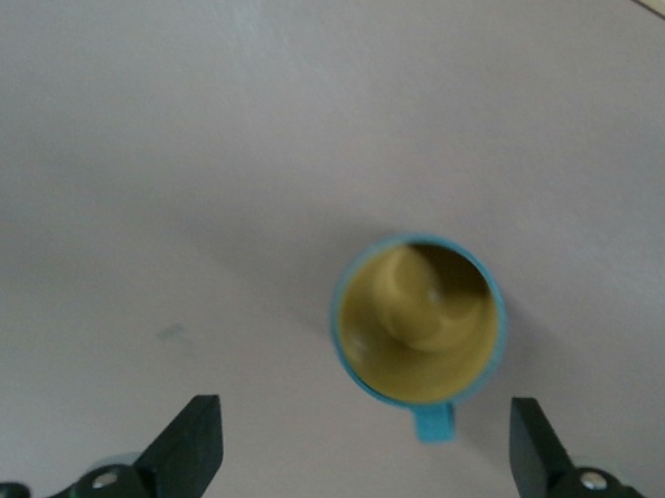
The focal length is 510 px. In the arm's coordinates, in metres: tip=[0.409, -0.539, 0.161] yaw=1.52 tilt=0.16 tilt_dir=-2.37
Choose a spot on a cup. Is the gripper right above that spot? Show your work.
Cup: at (417, 312)
Where the gripper would land: (413, 337)
Gap right in the picture ≈ 0.003 m
Gap up in the picture ≈ 0.015 m
Picture right, in the arm's axes = (cos(yaw), sin(yaw)) = (cos(1.52), sin(1.52)) = (0.051, 0.999)
Picture up, in the arm's axes = (-sin(yaw), cos(yaw)) = (-0.999, 0.051)
Move = gap right × picture right + gap up × picture up = 0.003 × (0.051, 0.999) + 0.015 × (-0.999, 0.051) = (-0.015, 0.004) m
New position = tip + move = (0.409, -0.539) + (-0.015, 0.004) = (0.394, -0.535) m
Distance to move = √((-0.015)² + 0.004²) = 0.016 m
Lined up (within 0.02 m)? 0.016 < 0.02, so yes
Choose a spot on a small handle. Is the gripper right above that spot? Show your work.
Small handle: at (435, 419)
Where the gripper would land: (413, 337)
Gap right in the picture ≈ 0.018 m
Gap up in the picture ≈ -0.026 m
Picture right, in the arm's axes = (cos(yaw), sin(yaw)) = (cos(1.52), sin(1.52)) = (0.051, 0.999)
Picture up, in the arm's axes = (-sin(yaw), cos(yaw)) = (-0.999, 0.051)
Move = gap right × picture right + gap up × picture up = 0.018 × (0.051, 0.999) + (-0.026) × (-0.999, 0.051) = (0.027, 0.017) m
New position = tip + move = (0.409, -0.539) + (0.027, 0.017) = (0.436, -0.522) m
Distance to move = √(0.027² + 0.017²) = 0.032 m
Lined up (within 0.02 m)? 0.032 ≥ 0.02, so no
